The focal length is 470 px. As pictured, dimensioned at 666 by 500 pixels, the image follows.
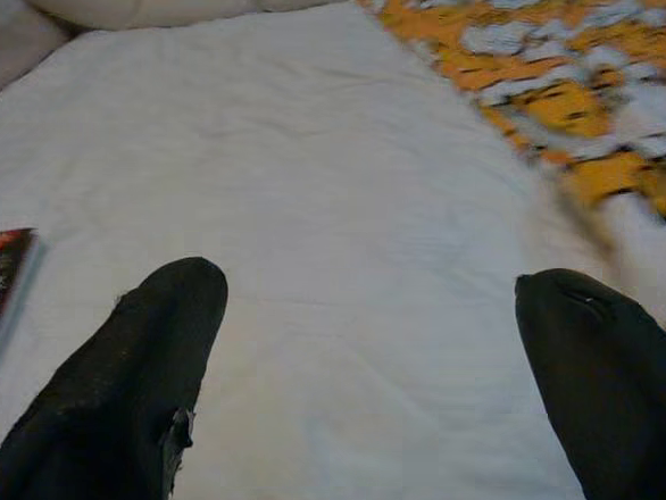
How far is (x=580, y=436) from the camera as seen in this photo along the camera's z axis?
0.247ft

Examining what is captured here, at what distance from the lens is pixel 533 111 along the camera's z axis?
55.3cm

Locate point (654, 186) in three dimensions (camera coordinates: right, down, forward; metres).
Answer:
(0.244, -0.048, 0.351)

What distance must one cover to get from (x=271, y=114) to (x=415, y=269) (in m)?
0.37

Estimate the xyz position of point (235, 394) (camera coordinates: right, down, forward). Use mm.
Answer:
(-64, 97, 308)

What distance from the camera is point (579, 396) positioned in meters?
0.08

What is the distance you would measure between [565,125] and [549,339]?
50.8 centimetres

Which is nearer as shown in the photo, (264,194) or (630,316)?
(630,316)

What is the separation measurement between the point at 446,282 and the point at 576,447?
0.30 metres

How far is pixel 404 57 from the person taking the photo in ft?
2.56

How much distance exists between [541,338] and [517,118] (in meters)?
0.52

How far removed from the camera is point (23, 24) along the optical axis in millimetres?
951

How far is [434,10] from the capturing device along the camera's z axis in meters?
0.96

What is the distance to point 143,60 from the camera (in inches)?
34.75

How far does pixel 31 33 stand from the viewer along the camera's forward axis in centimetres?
96.3

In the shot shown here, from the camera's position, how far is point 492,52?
0.74 metres

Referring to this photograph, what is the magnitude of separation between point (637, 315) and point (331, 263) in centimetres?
32.7

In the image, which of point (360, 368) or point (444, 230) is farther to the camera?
point (444, 230)

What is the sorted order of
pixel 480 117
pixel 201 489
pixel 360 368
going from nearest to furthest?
pixel 201 489 → pixel 360 368 → pixel 480 117

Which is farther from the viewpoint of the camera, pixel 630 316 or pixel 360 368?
pixel 360 368

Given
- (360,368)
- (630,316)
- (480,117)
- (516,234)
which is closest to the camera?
(630,316)

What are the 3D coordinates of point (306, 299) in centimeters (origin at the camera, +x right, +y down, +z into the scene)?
(-2.1, 4.0, 36.7)

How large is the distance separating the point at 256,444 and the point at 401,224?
232 mm
